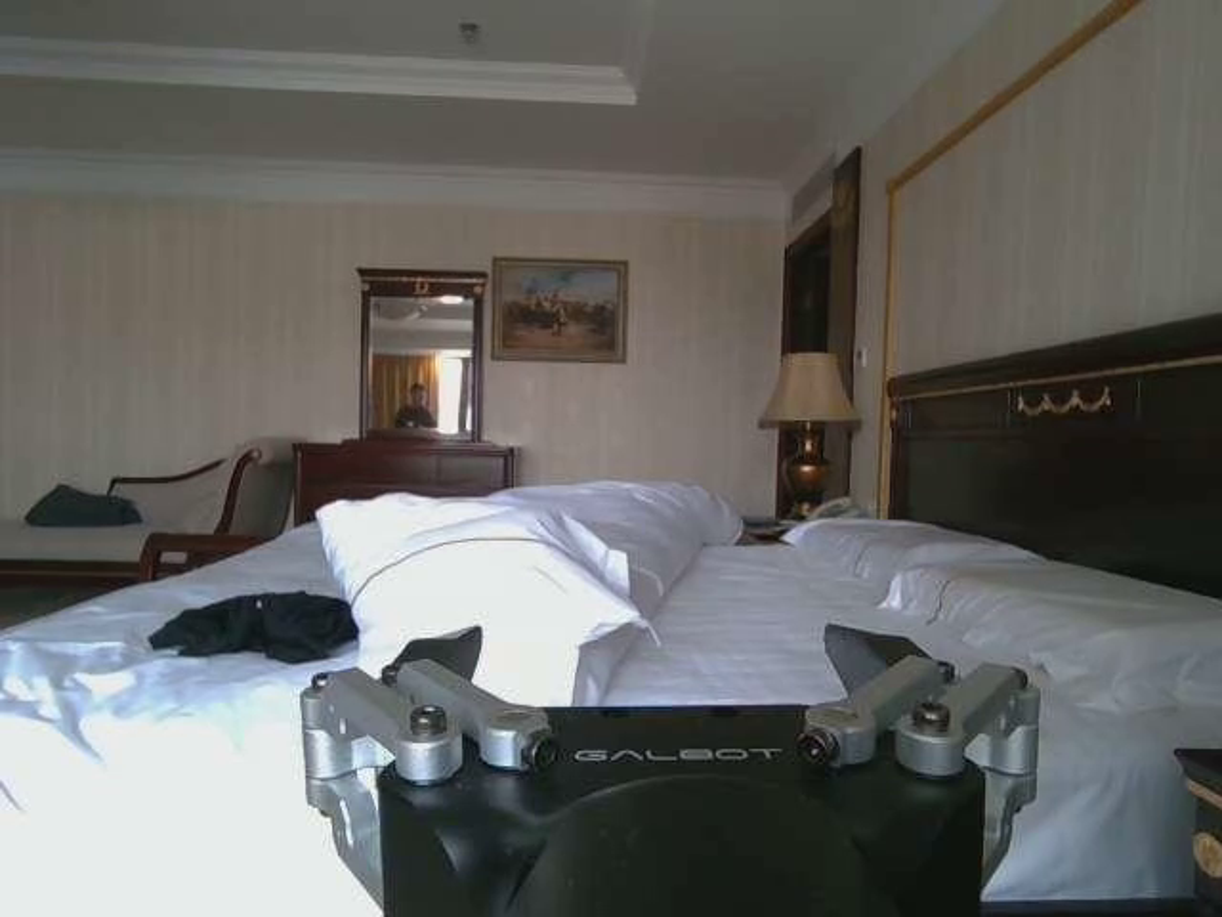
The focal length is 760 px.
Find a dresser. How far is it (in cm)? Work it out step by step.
Position in the image: (354, 469)
Edges: (297, 484), (512, 466)
Apparent size = √((512 − 297)² + (484 − 466)²) = 216 px
Real size ≈ 111.3 cm
Depth = focal length × real size / apparent size = 760 × 111.3 / 216 = 391.6 cm
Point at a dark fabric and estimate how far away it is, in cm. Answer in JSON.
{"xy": [281, 625], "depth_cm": 105.8}
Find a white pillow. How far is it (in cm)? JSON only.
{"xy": [426, 568], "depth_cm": 101.0}
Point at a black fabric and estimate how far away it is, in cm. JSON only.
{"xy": [65, 507], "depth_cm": 393.7}
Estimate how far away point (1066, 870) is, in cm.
91.7
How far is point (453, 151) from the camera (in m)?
4.026
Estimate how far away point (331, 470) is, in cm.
390.1
